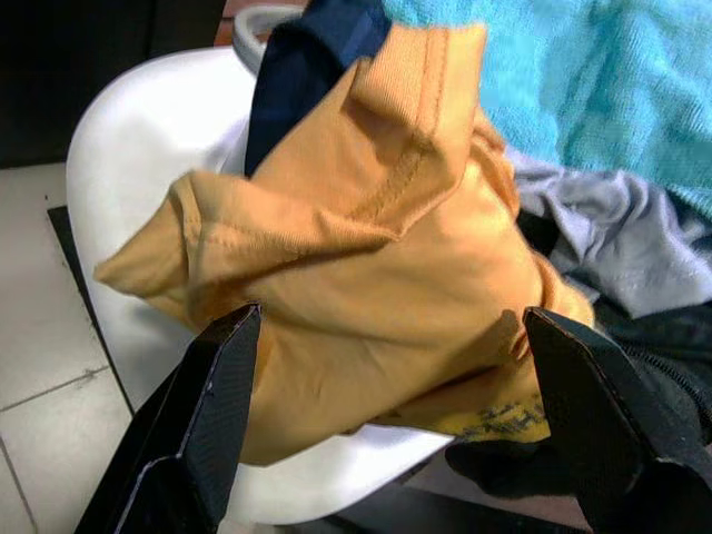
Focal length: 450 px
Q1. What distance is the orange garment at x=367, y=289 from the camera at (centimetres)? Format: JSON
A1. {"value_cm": 11.4}

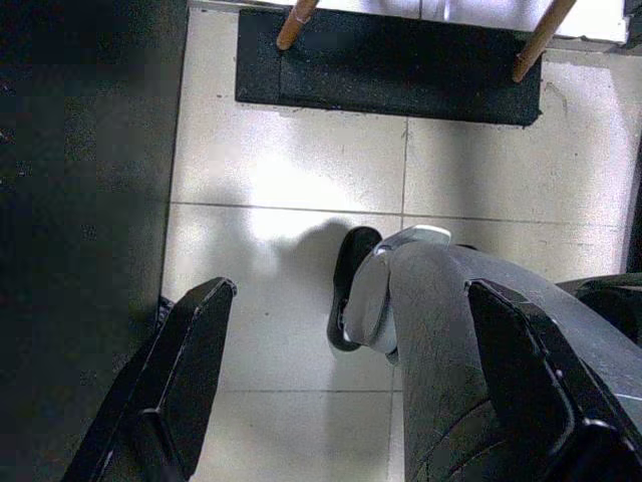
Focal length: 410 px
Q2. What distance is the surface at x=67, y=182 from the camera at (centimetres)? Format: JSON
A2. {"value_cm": 31.2}

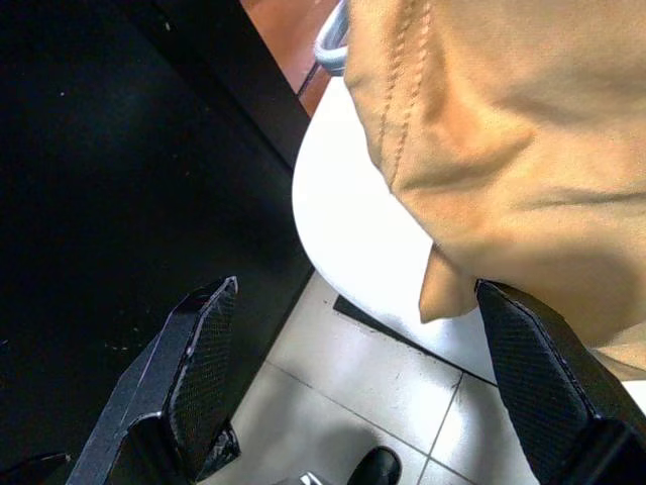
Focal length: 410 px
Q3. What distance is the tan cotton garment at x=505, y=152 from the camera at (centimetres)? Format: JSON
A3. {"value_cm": 9.2}

